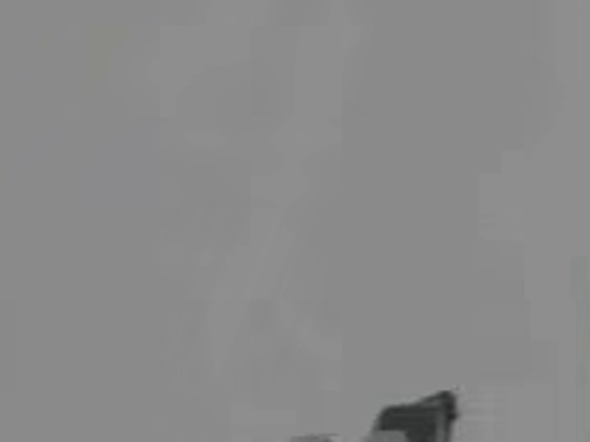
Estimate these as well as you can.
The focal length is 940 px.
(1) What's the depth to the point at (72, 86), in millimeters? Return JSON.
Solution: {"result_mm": 575}
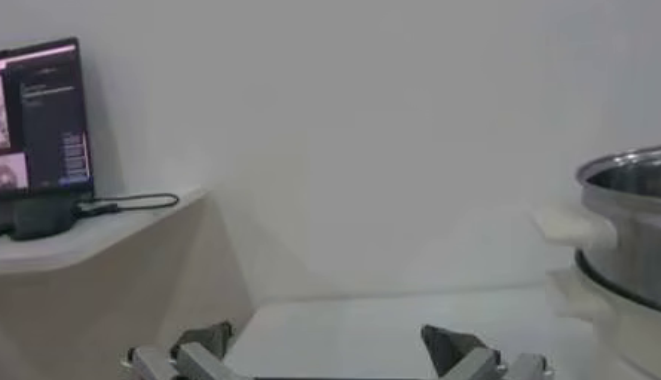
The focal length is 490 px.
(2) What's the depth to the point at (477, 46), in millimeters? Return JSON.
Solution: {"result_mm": 687}
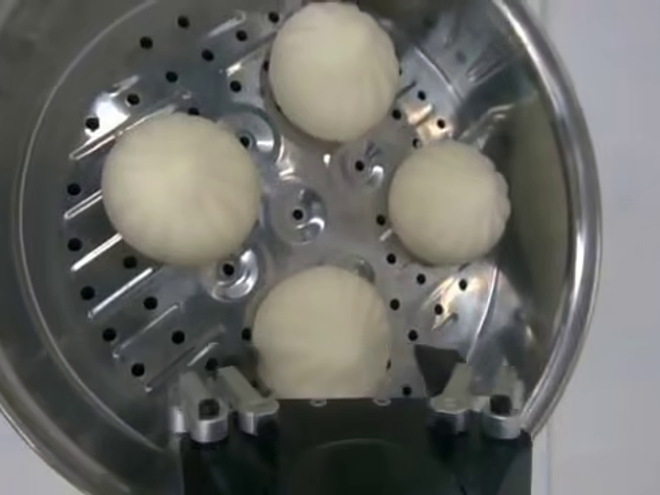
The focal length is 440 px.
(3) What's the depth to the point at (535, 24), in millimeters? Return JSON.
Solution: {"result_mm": 245}
